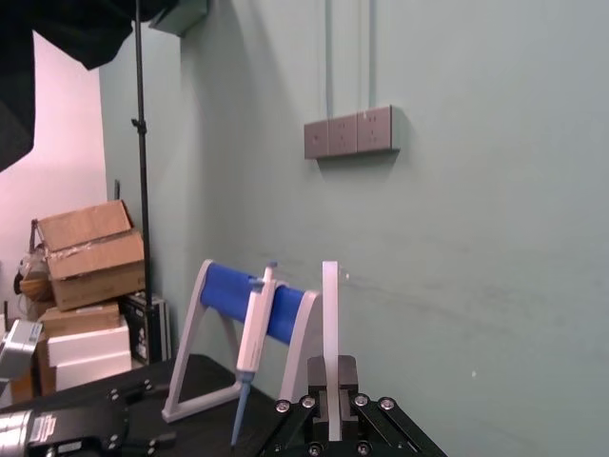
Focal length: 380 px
Distance of the spot at pixel (136,323) from the lens? Measure in m. Leave out the unit. 1.722
Distance of the spot at pixel (163,439) from the lens? Measure in m. Leave out the unit. 0.440
Distance of the spot at pixel (224,423) from the lens? Measure in m. Leave out the unit. 0.636
Distance of the spot at pixel (46,327) from the lens? Measure in m. Leave out the unit. 1.549
Distance of the spot at pixel (201,402) from the lens? Measure in m. Leave out the unit. 0.674
